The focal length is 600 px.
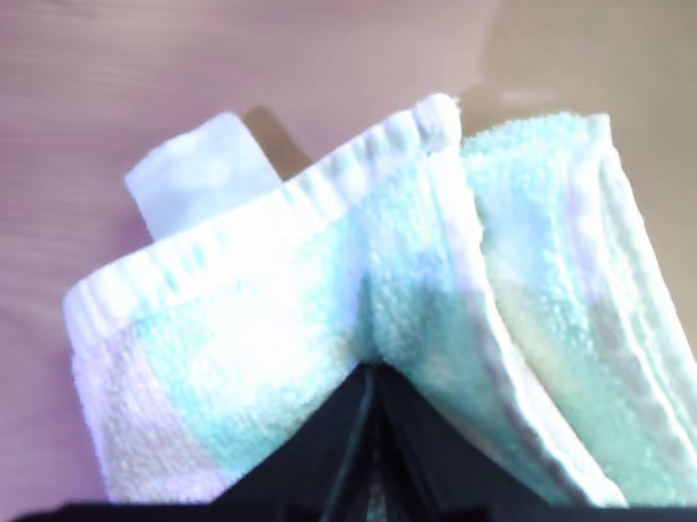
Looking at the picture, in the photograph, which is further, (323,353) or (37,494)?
(37,494)

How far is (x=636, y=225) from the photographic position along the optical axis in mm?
116

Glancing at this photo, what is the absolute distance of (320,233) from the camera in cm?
12.5

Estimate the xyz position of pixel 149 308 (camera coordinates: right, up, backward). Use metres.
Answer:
(-0.040, -0.010, -0.123)

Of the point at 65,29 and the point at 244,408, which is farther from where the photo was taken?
the point at 65,29

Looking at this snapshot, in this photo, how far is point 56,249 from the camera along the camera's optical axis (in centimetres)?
14.4

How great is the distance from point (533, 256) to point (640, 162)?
3.2cm

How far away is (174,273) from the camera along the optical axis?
4.88 inches

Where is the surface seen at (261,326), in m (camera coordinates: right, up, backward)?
(-0.018, -0.013, -0.123)

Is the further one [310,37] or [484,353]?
[310,37]

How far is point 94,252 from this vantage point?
0.142 meters

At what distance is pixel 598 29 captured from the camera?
0.123 metres

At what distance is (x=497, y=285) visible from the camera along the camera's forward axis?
4.58 inches

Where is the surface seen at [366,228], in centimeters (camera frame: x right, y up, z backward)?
(0.4, 0.7, -12.2)

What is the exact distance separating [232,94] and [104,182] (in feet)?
0.120

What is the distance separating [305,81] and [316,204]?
30 millimetres

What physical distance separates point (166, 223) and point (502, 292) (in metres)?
0.074

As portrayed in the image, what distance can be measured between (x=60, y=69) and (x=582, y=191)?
0.121 meters

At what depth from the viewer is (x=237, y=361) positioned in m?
0.122

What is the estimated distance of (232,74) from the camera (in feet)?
0.448

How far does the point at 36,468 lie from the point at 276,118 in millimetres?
100
